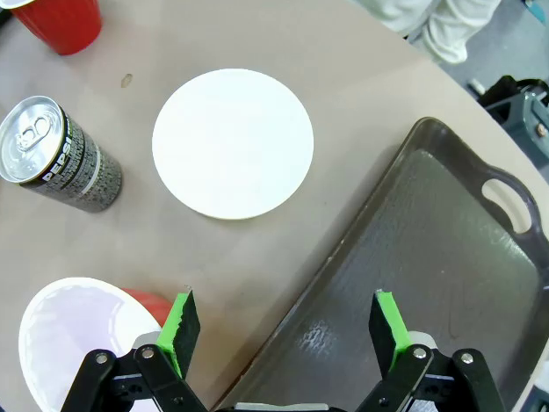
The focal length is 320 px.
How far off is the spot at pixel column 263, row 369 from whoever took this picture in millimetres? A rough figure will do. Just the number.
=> 229
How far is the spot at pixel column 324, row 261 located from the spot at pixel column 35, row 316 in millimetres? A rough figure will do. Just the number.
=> 194
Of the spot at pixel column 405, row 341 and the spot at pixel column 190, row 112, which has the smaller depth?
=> spot at pixel column 405, row 341
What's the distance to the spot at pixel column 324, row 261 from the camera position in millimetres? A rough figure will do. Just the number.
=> 231
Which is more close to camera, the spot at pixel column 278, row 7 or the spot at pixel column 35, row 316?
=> spot at pixel column 35, row 316
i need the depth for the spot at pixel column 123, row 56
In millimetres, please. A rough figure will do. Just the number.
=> 266
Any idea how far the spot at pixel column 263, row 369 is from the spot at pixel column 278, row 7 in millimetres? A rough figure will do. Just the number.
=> 348
